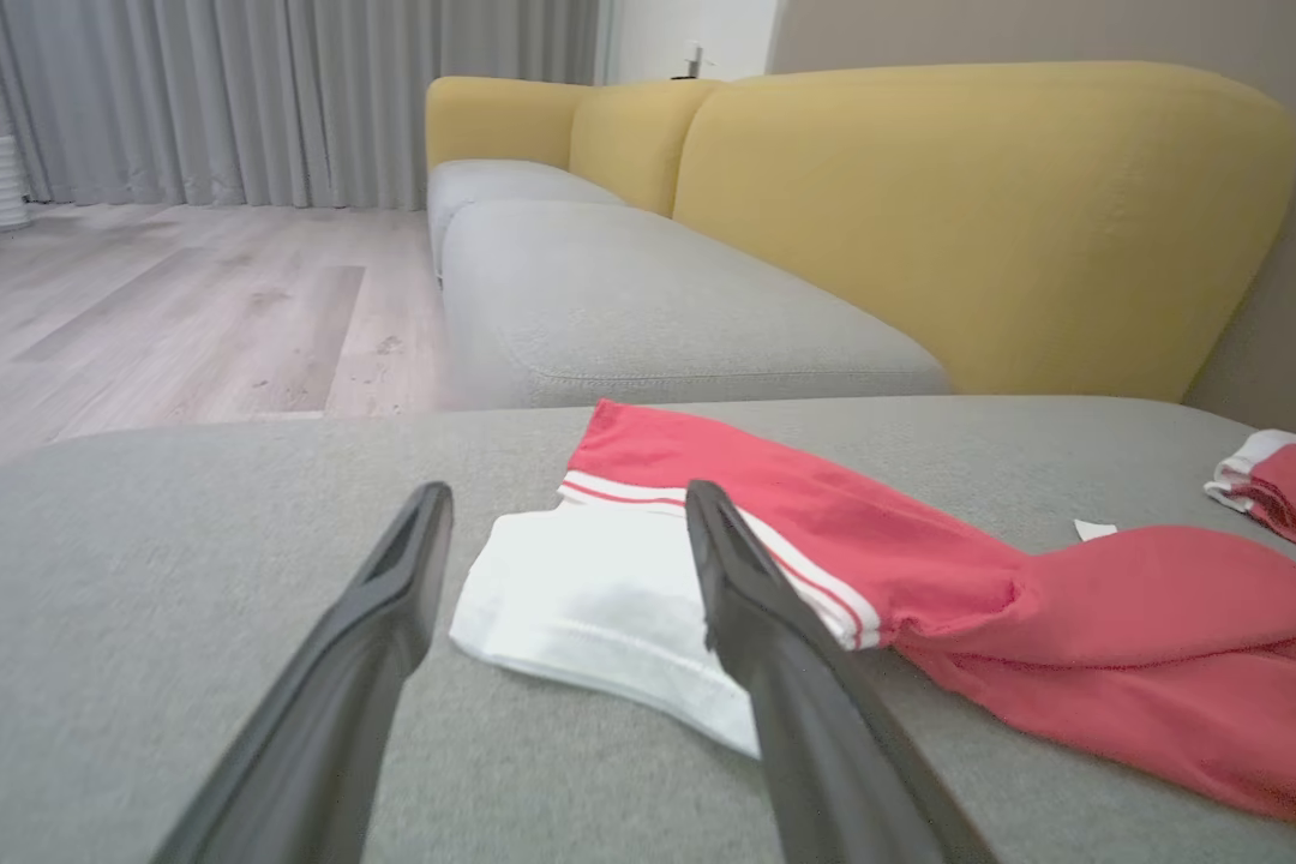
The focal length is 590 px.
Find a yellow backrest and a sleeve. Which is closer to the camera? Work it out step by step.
Yellow backrest: at (976, 228), depth: about 71.9 cm
Sleeve: at (592, 600), depth: about 21.6 cm
Compare the depths: 21.6 < 71.9
Closer: sleeve
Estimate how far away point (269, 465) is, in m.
0.33
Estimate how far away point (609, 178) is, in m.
2.05
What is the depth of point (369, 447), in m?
0.36
